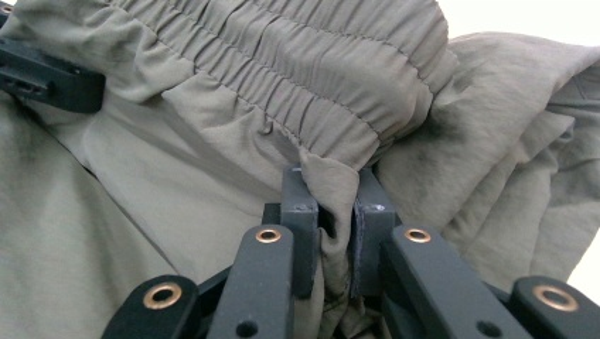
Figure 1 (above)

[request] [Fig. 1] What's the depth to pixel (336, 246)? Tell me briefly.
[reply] I'd estimate 8.0 cm.
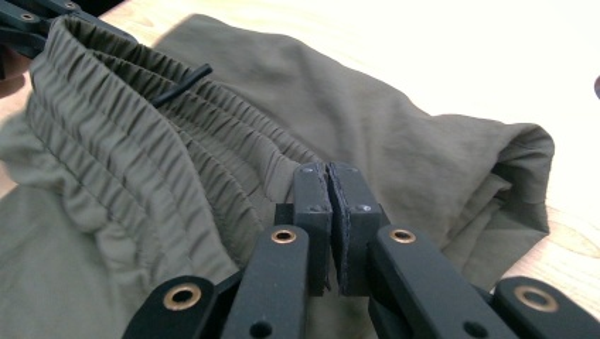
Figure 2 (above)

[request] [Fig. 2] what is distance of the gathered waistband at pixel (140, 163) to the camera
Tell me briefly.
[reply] It's roughly 14.0 cm from the lens.
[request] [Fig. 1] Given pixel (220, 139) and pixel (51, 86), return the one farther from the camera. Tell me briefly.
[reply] Pixel (51, 86), I'd say.
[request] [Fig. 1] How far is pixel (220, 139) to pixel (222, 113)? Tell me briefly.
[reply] Straight line: 1.0 cm.
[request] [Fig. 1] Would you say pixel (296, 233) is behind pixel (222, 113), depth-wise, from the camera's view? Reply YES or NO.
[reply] NO.
